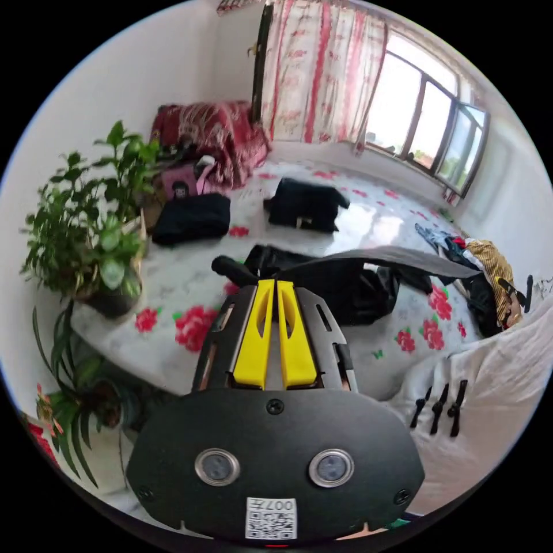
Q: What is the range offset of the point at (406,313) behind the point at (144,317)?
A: I'd say 90 mm.
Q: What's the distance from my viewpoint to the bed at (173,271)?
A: 453 mm.
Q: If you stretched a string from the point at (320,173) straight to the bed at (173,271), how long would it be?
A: I'd say 1465 mm.
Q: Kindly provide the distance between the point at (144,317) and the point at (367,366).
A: I'd say 592 mm.
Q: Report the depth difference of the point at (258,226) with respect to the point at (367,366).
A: The point at (258,226) is farther by 299 mm.
